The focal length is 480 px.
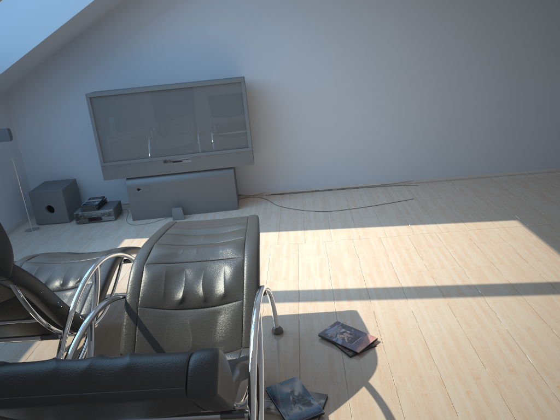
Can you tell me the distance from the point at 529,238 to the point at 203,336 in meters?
3.02

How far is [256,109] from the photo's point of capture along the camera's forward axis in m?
5.67

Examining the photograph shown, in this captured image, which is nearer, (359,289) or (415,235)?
(359,289)

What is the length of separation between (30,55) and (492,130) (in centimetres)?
514

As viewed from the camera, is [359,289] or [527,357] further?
[359,289]

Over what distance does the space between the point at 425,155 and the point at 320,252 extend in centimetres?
231

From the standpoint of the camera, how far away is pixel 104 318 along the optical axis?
3.50 m

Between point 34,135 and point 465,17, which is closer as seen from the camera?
point 465,17

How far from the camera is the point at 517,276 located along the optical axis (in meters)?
3.50

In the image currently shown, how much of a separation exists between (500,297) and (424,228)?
132 centimetres

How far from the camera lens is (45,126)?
580 centimetres

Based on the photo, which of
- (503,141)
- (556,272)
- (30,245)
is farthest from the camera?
(503,141)

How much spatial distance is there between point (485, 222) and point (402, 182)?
1.51 m

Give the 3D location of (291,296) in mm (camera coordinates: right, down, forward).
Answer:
(82, 633, 3543)

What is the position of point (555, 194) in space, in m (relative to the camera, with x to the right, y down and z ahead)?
(2.87, -0.16, 5.06)

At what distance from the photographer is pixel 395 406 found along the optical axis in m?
2.41

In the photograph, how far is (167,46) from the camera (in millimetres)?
5465

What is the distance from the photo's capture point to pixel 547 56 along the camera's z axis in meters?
5.38

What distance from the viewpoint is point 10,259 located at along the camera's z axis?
6.65 feet

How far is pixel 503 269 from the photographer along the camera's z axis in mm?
3625

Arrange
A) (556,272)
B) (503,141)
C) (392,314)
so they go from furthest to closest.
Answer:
(503,141) > (556,272) > (392,314)

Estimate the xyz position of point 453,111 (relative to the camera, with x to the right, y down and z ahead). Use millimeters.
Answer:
(2007, -1135, 5606)

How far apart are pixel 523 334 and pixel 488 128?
11.2 feet
